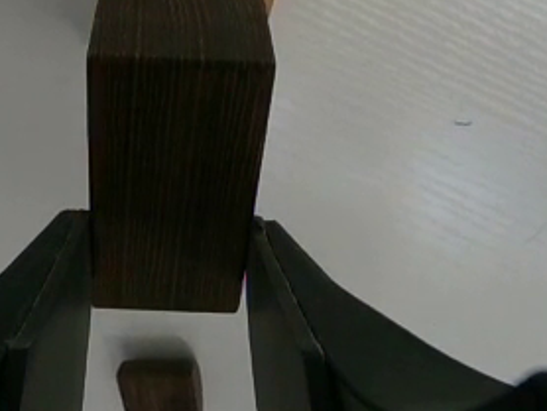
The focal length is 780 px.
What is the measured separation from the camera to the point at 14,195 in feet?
0.900

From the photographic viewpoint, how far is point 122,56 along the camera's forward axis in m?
0.117

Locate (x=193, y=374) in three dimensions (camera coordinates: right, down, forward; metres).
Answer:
(-0.032, 0.065, 0.309)

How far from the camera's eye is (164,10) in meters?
0.130

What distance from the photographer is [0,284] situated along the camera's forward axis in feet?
0.334

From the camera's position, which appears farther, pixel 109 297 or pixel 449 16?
pixel 449 16

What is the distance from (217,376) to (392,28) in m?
0.162

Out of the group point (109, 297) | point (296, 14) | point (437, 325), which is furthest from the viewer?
point (437, 325)

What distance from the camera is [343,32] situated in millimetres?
238

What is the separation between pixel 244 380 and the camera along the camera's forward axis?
0.325 m

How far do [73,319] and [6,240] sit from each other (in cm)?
18.3

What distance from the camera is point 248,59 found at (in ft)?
0.398

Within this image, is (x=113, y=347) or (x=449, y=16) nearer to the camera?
(x=449, y=16)

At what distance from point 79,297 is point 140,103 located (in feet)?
0.106

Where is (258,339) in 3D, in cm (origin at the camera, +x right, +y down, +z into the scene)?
(-0.3, 2.1, 12.6)

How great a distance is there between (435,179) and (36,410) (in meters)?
0.200

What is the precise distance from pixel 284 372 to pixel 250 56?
50 millimetres

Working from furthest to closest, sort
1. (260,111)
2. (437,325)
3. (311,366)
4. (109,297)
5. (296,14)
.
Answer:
(437,325) → (296,14) → (109,297) → (260,111) → (311,366)

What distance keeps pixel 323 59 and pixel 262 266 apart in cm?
13.5

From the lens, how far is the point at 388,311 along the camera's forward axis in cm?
30.2

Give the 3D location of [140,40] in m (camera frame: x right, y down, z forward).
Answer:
(-0.021, -0.027, 0.122)

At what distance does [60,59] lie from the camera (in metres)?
0.244

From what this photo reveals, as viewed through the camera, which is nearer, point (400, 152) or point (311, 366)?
point (311, 366)
